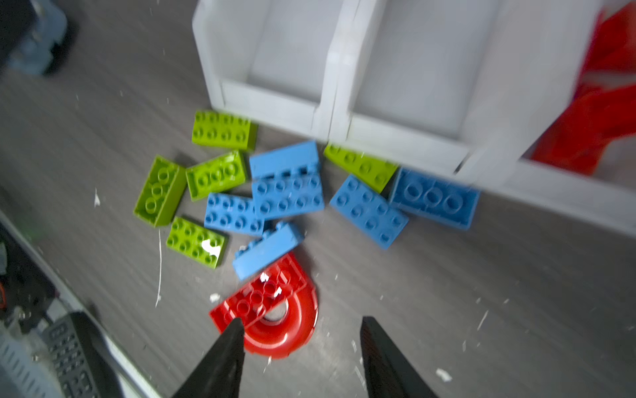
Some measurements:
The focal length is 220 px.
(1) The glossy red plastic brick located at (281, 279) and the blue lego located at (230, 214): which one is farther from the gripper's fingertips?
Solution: The blue lego.
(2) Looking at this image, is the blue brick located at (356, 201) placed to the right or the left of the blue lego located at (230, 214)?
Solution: Right.
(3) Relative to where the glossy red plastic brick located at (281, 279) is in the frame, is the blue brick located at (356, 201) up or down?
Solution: Up.
